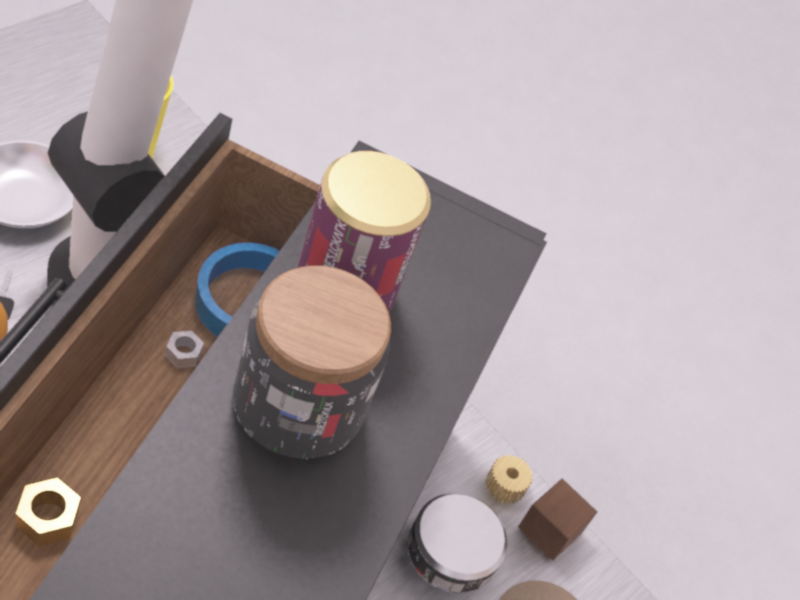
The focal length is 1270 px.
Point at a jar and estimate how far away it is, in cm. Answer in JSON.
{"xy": [311, 361], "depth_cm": 75.4}
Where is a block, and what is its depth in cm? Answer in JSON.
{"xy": [557, 519], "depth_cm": 114.3}
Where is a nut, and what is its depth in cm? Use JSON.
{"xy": [184, 341], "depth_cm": 102.1}
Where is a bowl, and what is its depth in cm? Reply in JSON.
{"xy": [30, 186], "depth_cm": 128.6}
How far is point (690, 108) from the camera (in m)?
2.681
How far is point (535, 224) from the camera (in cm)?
236.4
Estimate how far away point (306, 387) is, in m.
0.764
